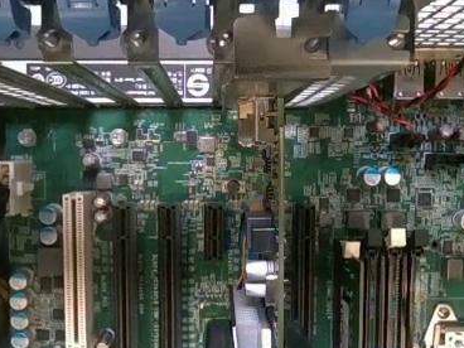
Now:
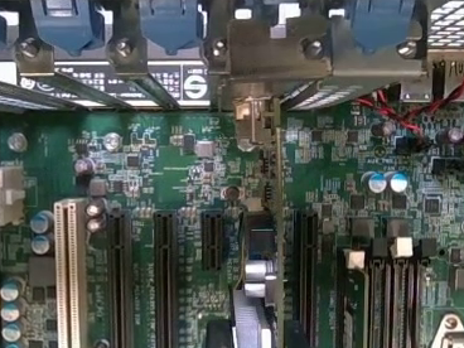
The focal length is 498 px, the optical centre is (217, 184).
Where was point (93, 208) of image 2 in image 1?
[100, 200]
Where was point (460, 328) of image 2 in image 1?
[452, 317]
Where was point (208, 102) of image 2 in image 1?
[211, 100]
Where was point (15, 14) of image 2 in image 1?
[38, 7]
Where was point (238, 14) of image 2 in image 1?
[243, 9]
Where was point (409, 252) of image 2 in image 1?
[402, 243]
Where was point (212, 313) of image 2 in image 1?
[213, 303]
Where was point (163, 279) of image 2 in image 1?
[166, 269]
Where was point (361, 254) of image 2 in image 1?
[356, 244]
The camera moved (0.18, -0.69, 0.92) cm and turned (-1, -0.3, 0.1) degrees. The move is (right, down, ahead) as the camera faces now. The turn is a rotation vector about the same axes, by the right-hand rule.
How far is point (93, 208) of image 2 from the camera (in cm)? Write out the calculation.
Same point in image 1: (100, 200)
Lens distortion: small
Without the rotation = (100, 200) rotated by (1, 0.3, -0.1) degrees = (103, 191)
Parallax in y = 191 - 208 = -17 px
Pixels from centre = 191 - 184 = 7 px
Depth = (focal length · move down - pixels from centre · move ahead) / parallax = (498 · (-0.69) - 7 · 0.92) / (-17) = (-343.62 - 6.44) / (-17) = -350.06 / (-17) = 20.6 cm
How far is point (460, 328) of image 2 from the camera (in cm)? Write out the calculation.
Same point in image 1: (452, 317)
Lens distortion: small
Without the rotation = (452, 317) rotated by (1, 0.3, -0.1) degrees = (454, 308)
Parallax in y = 308 - 328 = -20 px
Pixels from centre = 308 - 184 = 124 px
Depth = (focal length · move down - pixels from centre · move ahead) / parallax = (498 · (-0.69) - 124 · 0.92) / (-20) = (-343.62 - 114.08) / (-20) = -457.7 / (-20) = 22.9 cm
